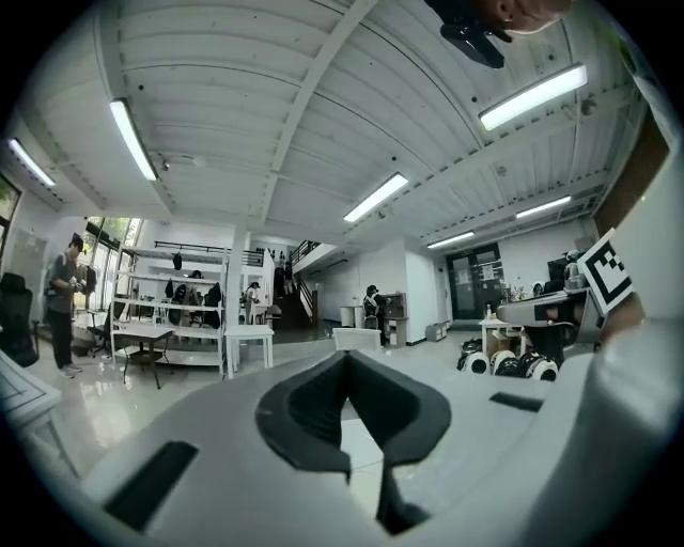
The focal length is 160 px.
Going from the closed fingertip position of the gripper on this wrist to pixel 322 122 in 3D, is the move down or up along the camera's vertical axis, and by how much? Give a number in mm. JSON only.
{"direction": "up", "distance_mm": 1645}

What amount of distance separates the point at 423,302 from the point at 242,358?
455.6 centimetres

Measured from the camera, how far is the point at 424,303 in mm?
4204

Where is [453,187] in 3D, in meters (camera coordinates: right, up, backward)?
(1.892, 1.465, -2.301)

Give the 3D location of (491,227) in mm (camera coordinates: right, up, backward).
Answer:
(3971, 1218, -3406)

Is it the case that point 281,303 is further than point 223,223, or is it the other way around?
point 281,303

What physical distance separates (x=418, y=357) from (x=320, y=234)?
3.457 meters

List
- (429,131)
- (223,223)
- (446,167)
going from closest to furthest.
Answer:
(429,131), (446,167), (223,223)

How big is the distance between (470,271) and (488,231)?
1717 mm

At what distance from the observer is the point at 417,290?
4.128 m

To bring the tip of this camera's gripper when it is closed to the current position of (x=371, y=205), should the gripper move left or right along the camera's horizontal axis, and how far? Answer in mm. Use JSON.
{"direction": "right", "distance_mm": 385}

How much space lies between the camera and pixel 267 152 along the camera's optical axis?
1647 mm

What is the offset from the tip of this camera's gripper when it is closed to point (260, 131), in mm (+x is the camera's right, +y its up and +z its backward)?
(-945, 1621, -1238)

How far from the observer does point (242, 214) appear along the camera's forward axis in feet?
9.579

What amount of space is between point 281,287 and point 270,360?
149.23 inches

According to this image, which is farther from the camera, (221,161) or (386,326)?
(386,326)

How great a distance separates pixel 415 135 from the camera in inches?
57.70

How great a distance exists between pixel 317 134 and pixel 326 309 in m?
6.226

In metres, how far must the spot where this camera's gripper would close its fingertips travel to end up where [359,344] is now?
1.481

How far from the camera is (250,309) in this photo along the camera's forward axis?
15.294 feet

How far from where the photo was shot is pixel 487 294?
4235 millimetres

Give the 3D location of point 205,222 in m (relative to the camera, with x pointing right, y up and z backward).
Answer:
(-2.836, 1.010, -2.646)

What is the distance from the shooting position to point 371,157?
184.4cm

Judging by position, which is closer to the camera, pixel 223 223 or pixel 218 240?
pixel 223 223

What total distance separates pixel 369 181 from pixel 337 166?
1.850ft

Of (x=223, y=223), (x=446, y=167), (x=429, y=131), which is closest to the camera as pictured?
(x=429, y=131)

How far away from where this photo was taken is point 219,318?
6.818ft
